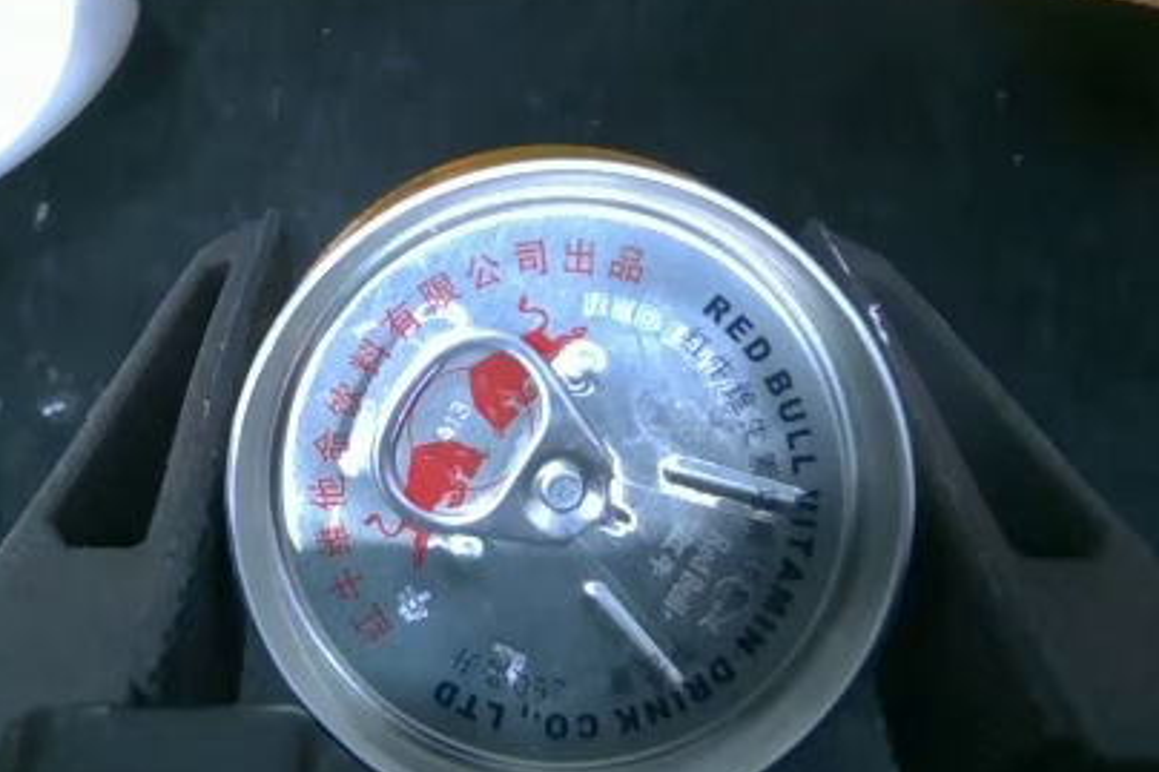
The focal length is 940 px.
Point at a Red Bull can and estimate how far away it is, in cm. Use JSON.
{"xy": [572, 480], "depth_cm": 9.0}
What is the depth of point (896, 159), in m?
0.16
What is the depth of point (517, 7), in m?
0.16
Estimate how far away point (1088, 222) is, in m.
0.16
